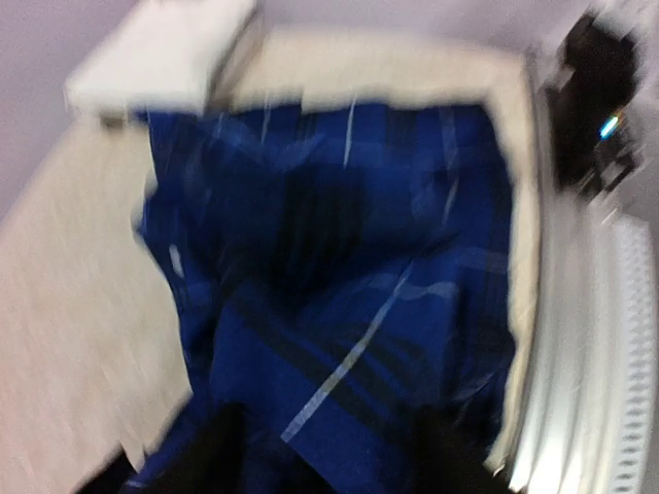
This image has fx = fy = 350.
How far ahead, along the approach direction, is the plaid cloth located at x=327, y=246 from the gripper fingers, in millimeters? Digits only.
Answer:
188
